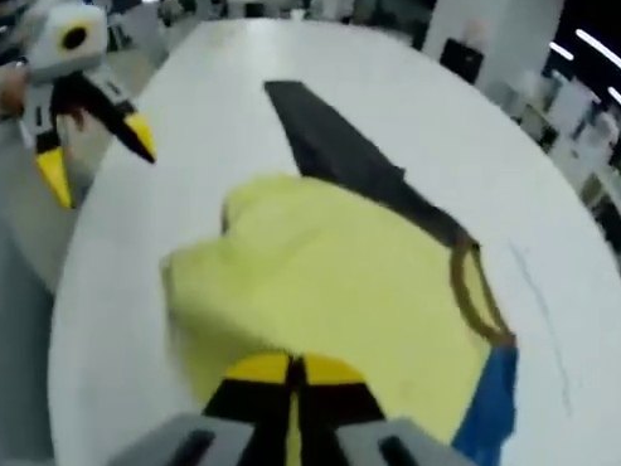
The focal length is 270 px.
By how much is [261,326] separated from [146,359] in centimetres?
10.0

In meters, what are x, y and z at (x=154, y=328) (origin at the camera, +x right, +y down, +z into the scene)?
(-0.126, 0.079, 0.180)

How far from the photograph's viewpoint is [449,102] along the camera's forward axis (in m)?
0.620

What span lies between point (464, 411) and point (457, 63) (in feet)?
8.780

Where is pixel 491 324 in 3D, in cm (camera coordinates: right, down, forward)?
(19.5, 9.7, 22.2)

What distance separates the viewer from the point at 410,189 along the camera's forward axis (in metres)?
0.316

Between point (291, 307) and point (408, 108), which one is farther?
point (408, 108)

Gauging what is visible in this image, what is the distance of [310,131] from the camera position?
0.373 meters

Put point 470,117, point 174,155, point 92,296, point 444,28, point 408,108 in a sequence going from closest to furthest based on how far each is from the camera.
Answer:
point 92,296 → point 174,155 → point 408,108 → point 470,117 → point 444,28

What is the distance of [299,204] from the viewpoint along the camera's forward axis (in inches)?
10.76

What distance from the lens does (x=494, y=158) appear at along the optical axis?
0.467 meters

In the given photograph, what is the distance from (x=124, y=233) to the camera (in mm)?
225

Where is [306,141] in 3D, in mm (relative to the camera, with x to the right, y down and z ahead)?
(-4, -127, 354)

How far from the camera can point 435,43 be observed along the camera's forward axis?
2113mm

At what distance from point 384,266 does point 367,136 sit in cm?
24.0

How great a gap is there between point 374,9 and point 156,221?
5.485 m

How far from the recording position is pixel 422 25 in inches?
121.64

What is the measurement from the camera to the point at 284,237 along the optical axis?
0.224 m

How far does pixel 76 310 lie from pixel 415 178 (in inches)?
17.16

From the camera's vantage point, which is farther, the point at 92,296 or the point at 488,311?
the point at 488,311

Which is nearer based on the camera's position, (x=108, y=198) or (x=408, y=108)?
(x=108, y=198)

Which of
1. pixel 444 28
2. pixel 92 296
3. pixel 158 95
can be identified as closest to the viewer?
pixel 92 296

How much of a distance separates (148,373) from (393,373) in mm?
194
